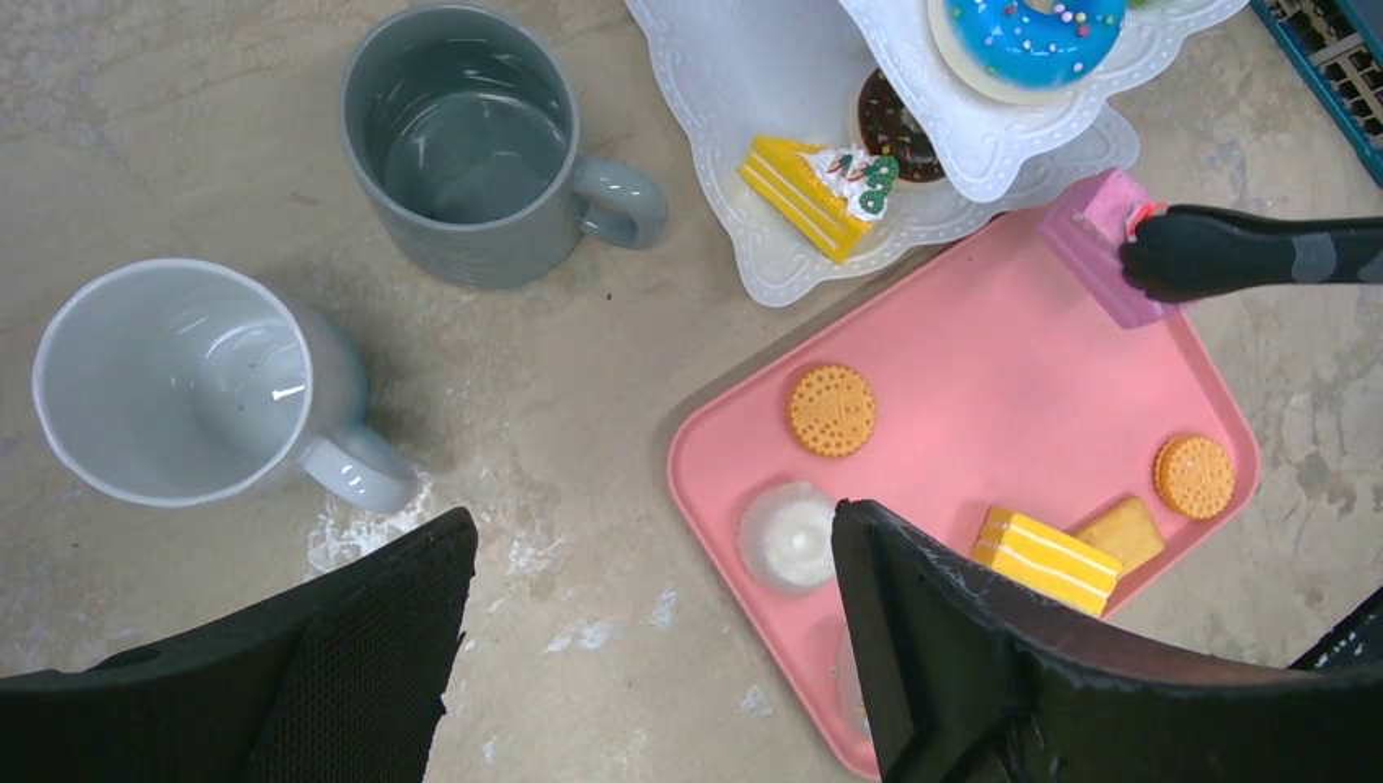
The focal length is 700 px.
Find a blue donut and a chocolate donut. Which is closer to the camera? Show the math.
Blue donut: at (1039, 49), depth ≈ 22.9 cm
Chocolate donut: at (891, 131), depth ≈ 35.4 cm
Compare the depths: 22.9 < 35.4
Answer: blue donut
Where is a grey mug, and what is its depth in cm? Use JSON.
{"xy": [486, 191], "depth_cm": 34.4}
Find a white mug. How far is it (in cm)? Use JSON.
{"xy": [204, 390], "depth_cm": 31.4}
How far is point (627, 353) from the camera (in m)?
0.356
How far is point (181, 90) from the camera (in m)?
0.324
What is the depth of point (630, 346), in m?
0.357
